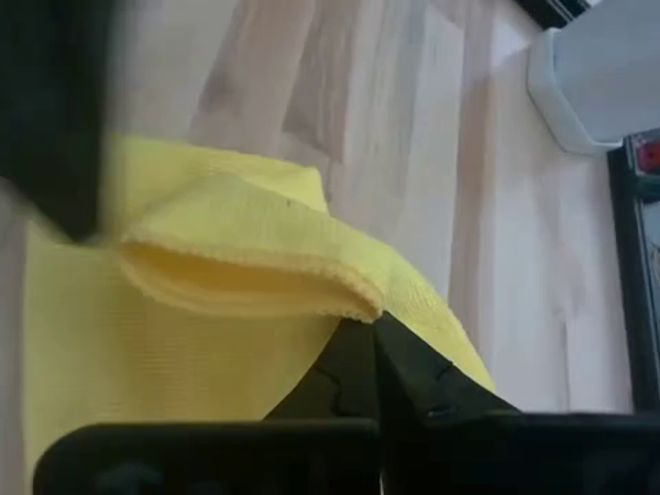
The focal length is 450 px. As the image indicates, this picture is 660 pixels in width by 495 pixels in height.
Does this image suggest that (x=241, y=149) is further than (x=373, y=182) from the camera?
No

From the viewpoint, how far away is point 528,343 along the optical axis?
31.3 cm

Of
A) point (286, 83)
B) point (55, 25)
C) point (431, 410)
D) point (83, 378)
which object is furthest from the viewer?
point (286, 83)

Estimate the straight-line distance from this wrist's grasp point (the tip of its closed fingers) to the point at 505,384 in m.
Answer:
0.218

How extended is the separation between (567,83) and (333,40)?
234mm

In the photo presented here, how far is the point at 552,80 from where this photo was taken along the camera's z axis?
0.398 metres

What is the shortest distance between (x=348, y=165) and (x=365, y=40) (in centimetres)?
10.0

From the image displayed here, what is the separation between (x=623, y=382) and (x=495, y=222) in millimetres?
187

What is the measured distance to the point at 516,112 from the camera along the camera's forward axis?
1.288ft

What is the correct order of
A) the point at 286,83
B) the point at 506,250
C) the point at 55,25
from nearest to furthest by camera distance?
the point at 55,25
the point at 286,83
the point at 506,250

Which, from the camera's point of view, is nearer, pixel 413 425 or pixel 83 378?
pixel 413 425

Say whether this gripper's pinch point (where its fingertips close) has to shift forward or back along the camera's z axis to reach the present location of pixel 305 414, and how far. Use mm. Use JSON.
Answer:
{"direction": "back", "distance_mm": 50}

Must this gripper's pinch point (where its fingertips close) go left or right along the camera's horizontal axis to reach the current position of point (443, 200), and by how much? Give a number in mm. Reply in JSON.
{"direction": "right", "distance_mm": 67}

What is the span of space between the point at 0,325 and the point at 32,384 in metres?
0.023

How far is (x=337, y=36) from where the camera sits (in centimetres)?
28.3

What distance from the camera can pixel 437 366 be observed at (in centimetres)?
7.4

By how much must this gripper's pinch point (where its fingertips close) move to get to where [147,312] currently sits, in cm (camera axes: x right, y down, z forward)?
(-7.3, 0.4, 4.7)

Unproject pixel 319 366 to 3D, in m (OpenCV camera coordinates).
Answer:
(-0.002, 0.020, 0.074)

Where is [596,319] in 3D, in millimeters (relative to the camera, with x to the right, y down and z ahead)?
(223, 61, 377)

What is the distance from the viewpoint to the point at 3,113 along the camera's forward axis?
0.093 meters

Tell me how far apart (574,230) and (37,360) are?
40.3 centimetres

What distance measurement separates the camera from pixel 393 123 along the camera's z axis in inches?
11.50

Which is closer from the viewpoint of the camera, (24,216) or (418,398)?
(418,398)

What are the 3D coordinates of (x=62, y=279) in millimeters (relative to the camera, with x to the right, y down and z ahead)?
(-93, 11, 153)

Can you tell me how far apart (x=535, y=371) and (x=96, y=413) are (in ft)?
0.903

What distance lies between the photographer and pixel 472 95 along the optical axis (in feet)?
1.173

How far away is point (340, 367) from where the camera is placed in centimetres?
7.4
